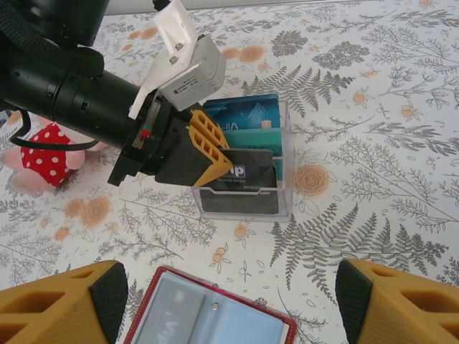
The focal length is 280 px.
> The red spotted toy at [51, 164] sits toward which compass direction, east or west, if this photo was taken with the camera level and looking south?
east
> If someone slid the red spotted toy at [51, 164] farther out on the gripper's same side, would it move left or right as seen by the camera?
left
